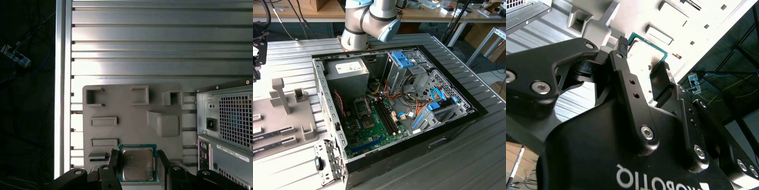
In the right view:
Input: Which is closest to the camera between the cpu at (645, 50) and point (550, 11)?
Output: The cpu at (645, 50).
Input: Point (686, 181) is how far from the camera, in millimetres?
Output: 69 millimetres.
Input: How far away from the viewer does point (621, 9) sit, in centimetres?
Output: 28.7 centimetres.
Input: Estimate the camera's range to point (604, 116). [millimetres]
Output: 74 millimetres.
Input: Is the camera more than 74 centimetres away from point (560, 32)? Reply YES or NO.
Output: NO.
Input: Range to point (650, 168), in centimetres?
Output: 6.5 centimetres.
